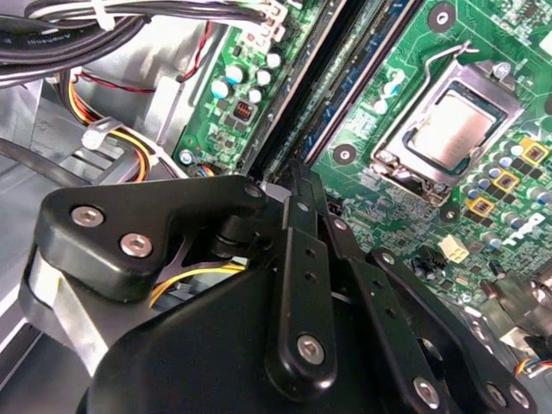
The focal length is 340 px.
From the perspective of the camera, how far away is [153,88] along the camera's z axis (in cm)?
18.3

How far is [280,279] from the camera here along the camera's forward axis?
83 mm

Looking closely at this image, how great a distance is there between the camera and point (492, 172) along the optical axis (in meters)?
0.180

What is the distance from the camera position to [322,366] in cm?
6.3

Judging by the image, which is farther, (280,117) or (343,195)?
(343,195)

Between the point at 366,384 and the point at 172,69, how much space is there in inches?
6.58

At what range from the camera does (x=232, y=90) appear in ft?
0.538

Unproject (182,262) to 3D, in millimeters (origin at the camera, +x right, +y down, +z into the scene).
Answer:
(-28, 18, 104)

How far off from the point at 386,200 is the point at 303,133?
2.53 inches

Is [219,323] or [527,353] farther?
[527,353]

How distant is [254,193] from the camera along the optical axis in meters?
0.120

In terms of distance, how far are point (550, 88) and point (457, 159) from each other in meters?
0.052

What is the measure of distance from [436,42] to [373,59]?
3.0 cm

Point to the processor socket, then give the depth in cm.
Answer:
[448, 129], 16.9 cm

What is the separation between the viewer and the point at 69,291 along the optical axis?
0.072 meters

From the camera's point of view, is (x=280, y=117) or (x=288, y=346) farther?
(x=280, y=117)

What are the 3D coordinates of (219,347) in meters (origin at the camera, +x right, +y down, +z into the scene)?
(-0.011, 0.027, 0.065)

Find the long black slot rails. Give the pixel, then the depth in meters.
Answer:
(293,113), 0.169 meters

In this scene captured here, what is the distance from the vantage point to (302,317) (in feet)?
0.233
